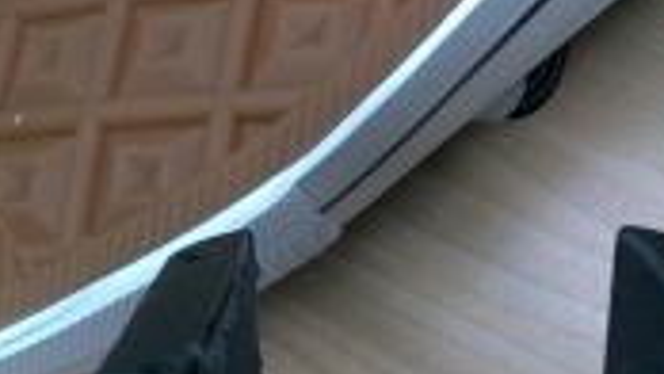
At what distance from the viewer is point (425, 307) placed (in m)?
0.175

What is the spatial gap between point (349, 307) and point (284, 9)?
0.221ft

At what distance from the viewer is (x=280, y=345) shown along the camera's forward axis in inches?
6.85

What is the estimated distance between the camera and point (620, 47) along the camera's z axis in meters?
0.200

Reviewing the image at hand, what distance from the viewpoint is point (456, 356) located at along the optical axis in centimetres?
16.9

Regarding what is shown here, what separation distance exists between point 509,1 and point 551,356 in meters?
0.075

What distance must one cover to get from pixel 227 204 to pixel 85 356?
3.8cm

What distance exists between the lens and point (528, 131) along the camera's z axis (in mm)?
192

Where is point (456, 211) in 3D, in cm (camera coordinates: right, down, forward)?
(2.8, 0.6, 18.4)

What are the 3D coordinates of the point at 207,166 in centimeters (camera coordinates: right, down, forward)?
(-1.9, -0.3, 13.1)

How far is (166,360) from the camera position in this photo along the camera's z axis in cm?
7.3

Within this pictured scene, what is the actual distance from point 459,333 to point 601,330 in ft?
0.096

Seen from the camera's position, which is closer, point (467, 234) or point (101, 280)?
point (101, 280)

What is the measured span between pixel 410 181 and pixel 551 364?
51mm

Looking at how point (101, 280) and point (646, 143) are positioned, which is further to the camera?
point (646, 143)

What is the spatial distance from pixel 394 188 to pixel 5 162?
0.271 ft

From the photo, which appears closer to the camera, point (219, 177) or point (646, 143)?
point (219, 177)

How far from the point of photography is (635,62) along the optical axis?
198 mm

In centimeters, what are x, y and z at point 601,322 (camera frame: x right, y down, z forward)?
(5.6, 2.8, 16.9)

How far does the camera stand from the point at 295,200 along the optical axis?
0.420 feet

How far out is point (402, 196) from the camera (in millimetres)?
187
